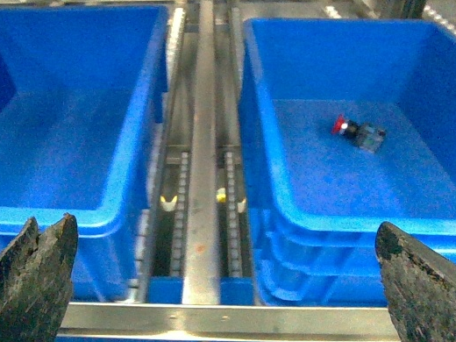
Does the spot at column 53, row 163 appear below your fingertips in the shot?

no

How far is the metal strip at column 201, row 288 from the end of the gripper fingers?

30.2 centimeters

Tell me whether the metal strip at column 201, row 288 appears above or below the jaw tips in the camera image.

below

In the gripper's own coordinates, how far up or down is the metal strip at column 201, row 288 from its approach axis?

down by 24.6 centimeters

